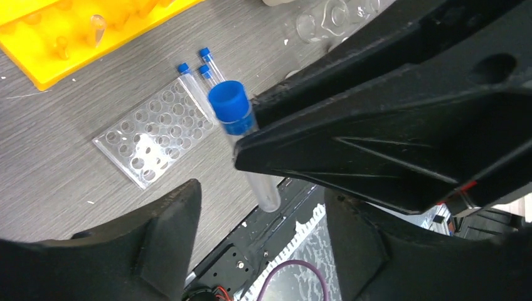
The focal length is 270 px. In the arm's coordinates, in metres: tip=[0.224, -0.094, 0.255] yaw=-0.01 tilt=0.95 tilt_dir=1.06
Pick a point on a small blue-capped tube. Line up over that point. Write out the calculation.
Small blue-capped tube: at (228, 98)
Spot straight below the gripper: (158, 154)
Error right in the image ≈ -0.042 m (as if seen from straight overhead; perspective puts the point's pixel right of the landing spot)
Error up in the image ≈ 0.040 m
Image right, in the arm's axes = (cos(yaw), sin(yaw)) = (cos(-0.01), sin(-0.01)) = (1.000, -0.010)
Image up, in the arm's axes = (-sin(yaw), cos(yaw)) = (0.010, 1.000)
Move = error right * image right + error up * image up = -0.042 * (1.000, -0.010) + 0.040 * (0.010, 1.000) = (-0.042, 0.040) m
Goal = tip + move = (0.224, -0.094) + (-0.042, 0.040) = (0.182, -0.054) m
Length of the move = sqrt((-0.042)^2 + 0.040^2) = 0.058 m
Lined up before the move (within 0.02 m)? 0.058 >= 0.02, so no
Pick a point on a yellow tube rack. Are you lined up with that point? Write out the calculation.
Yellow tube rack: at (54, 37)
Spot straight below the gripper: (158, 154)
Error right in the image ≈ -0.100 m
Error up in the image ≈ 0.122 m
Image right, in the arm's axes = (cos(yaw), sin(yaw)) = (cos(-0.01), sin(-0.01)) = (1.000, -0.010)
Image up, in the arm's axes = (-sin(yaw), cos(yaw)) = (0.010, 1.000)
Move = error right * image right + error up * image up = -0.100 * (1.000, -0.010) + 0.122 * (0.010, 1.000) = (-0.099, 0.123) m
Goal = tip + move = (0.224, -0.094) + (-0.099, 0.123) = (0.125, 0.029) m
Length of the move = sqrt((-0.099)^2 + 0.123^2) = 0.158 m
Lined up (within 0.02 m)? 0.158 >= 0.02, so no
